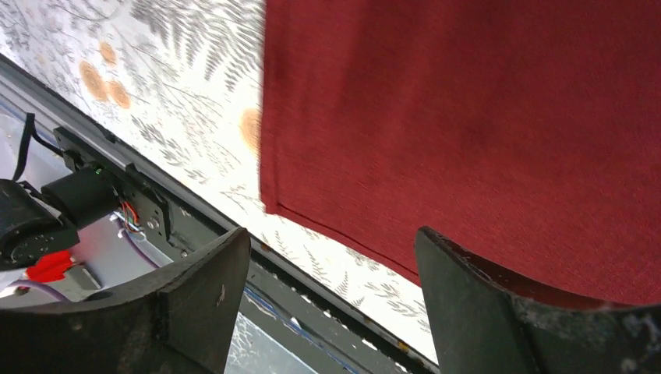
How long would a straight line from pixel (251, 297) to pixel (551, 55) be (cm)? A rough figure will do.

36 cm

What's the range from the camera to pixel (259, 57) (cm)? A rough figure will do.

22 cm

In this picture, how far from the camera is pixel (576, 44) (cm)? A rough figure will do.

13 cm

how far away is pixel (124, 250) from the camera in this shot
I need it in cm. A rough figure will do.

55 cm

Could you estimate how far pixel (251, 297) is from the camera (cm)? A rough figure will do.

39 cm

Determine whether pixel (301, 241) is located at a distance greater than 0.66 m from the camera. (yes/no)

No

